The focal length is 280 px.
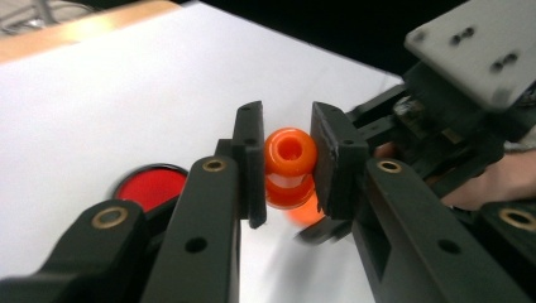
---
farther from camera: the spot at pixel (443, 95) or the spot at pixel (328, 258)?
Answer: The spot at pixel (328, 258)
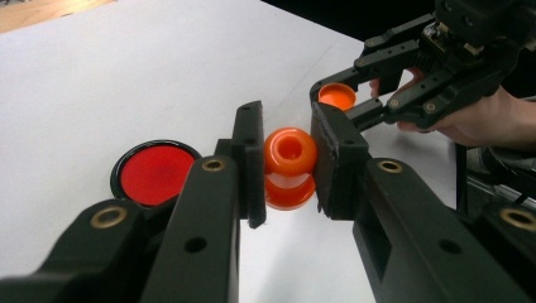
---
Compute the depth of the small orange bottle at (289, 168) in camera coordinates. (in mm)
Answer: About 97mm
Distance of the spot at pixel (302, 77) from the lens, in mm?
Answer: About 353mm
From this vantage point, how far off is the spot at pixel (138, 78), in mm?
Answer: About 290mm
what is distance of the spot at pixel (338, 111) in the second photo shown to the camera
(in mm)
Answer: About 102mm
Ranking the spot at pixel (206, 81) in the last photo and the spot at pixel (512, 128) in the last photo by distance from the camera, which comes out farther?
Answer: The spot at pixel (206, 81) in the last photo
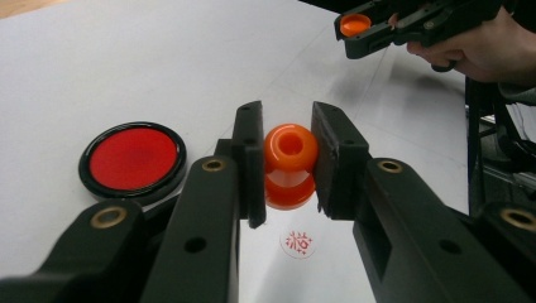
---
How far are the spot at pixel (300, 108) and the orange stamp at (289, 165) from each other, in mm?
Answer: About 180mm
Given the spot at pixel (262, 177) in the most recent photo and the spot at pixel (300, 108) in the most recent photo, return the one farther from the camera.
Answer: The spot at pixel (300, 108) in the most recent photo
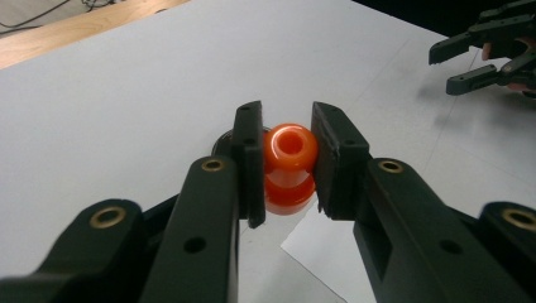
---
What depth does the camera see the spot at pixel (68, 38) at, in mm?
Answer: About 352mm
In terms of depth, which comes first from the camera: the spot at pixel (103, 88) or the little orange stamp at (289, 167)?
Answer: The little orange stamp at (289, 167)
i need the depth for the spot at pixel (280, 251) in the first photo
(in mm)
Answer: About 208mm
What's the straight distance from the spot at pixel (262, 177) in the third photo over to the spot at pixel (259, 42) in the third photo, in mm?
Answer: About 301mm
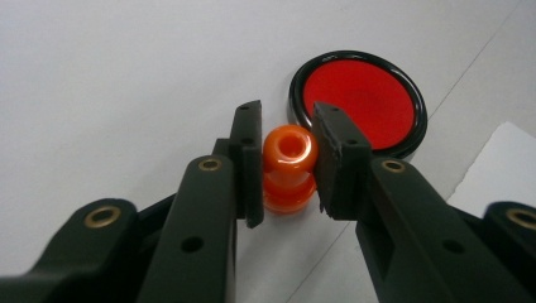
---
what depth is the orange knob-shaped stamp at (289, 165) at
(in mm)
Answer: About 93mm
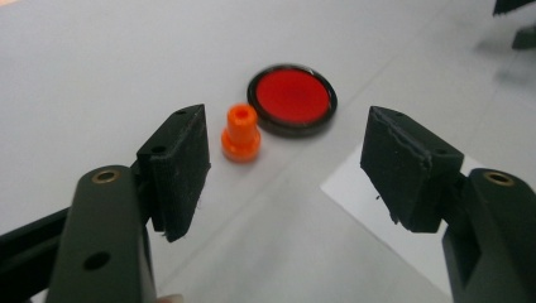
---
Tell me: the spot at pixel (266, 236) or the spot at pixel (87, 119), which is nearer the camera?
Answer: The spot at pixel (266, 236)
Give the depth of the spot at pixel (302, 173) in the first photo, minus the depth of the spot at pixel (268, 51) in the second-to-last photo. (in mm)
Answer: -63mm
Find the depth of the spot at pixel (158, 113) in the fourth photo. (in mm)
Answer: About 259mm
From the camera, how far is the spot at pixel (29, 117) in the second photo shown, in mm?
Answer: About 230mm
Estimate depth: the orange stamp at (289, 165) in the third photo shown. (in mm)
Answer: About 96mm
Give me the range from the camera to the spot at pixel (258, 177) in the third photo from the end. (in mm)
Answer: About 82mm
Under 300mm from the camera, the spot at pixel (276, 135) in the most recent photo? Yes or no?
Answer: Yes
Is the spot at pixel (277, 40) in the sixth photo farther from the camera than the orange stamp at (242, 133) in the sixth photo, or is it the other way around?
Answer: The spot at pixel (277, 40) in the sixth photo
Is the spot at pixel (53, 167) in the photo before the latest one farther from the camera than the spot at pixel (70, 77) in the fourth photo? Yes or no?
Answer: No
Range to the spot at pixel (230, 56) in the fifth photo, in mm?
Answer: About 157mm
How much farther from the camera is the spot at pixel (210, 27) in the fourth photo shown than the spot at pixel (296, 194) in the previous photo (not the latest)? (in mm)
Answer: 267mm
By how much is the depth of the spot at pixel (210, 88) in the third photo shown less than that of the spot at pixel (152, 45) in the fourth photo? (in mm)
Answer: 57mm
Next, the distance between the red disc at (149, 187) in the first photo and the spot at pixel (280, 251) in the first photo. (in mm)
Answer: About 113mm
